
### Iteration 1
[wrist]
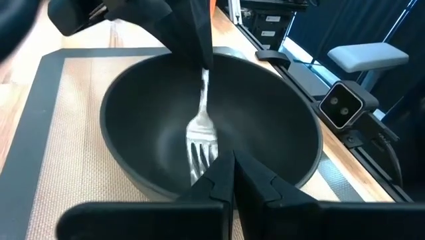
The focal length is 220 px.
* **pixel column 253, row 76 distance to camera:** 8 inches
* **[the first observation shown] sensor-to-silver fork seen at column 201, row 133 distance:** 8 inches

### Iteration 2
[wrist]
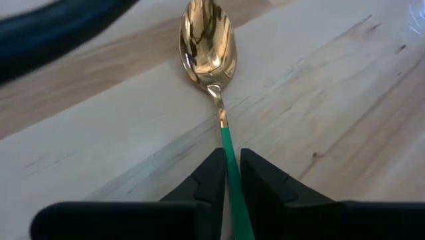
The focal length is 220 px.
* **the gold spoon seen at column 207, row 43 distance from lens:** 5 inches
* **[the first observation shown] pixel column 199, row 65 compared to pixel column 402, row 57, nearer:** pixel column 199, row 65
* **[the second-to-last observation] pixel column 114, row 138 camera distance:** 5 inches
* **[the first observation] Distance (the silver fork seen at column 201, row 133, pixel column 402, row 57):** 30 inches
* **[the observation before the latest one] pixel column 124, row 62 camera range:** 12 inches
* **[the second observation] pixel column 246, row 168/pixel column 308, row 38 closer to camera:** pixel column 246, row 168
